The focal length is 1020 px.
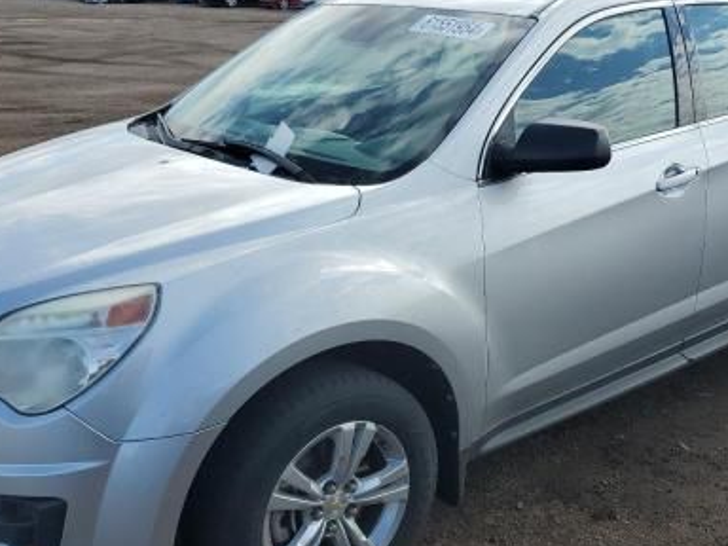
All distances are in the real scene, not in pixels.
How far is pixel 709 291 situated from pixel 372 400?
1817mm

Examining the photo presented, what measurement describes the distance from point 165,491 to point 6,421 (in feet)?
1.36

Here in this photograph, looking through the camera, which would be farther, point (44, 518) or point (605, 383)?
point (605, 383)

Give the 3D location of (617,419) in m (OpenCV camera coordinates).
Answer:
(1.11, 0.65, 4.44)

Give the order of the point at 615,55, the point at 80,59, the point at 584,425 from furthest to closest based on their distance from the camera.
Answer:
the point at 80,59
the point at 584,425
the point at 615,55

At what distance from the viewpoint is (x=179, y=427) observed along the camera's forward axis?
2.51 meters

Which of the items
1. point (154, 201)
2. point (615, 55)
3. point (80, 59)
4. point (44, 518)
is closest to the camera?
point (44, 518)

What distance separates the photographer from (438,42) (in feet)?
11.9

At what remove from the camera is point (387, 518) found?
309 cm

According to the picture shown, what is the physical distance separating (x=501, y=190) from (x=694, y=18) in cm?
141

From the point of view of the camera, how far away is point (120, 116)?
12.3 m

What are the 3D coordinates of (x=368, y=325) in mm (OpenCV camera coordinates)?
(14, 145, 2842)

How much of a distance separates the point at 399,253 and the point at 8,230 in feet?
3.66

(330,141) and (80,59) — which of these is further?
(80,59)

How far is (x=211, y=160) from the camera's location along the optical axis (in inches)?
136

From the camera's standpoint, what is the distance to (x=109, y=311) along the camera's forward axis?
101 inches

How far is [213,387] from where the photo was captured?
2544 millimetres

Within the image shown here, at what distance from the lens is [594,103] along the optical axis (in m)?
3.63

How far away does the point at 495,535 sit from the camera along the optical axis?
3.56 metres

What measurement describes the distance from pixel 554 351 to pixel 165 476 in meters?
1.51

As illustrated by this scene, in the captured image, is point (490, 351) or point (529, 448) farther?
point (529, 448)

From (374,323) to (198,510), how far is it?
0.69 meters

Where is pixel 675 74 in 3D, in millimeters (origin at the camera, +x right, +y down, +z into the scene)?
(1197, -759, 3921)
